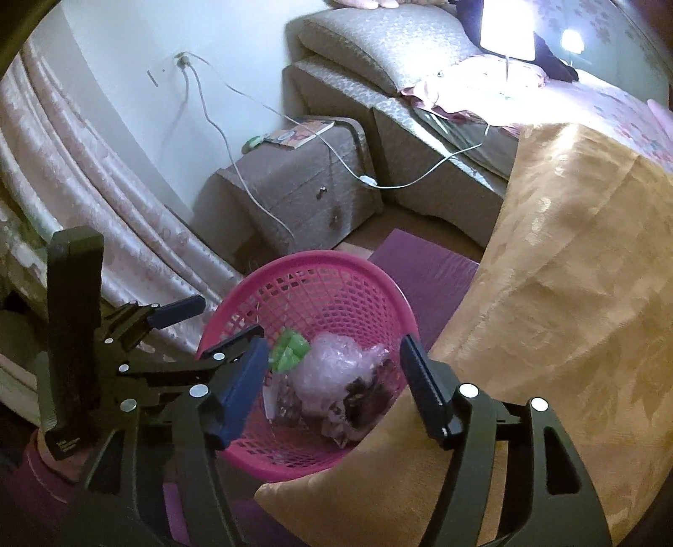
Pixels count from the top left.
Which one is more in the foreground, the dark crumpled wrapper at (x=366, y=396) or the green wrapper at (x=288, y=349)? The dark crumpled wrapper.
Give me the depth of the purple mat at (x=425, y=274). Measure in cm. 40.5 centimetres.
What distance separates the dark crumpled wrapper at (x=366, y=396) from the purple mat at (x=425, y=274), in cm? 24.2 centimetres.
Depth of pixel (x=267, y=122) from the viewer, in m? 0.910 metres.
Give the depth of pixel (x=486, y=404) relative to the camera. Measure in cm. 6.5 centimetres.
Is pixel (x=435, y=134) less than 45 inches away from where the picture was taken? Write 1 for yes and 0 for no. 1
